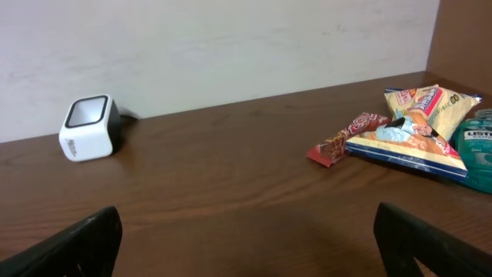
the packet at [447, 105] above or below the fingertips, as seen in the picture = above
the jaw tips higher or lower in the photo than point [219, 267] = higher
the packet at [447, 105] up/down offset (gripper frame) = down: 0.037 metres
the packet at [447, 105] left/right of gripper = right
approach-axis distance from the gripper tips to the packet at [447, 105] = 0.283 metres
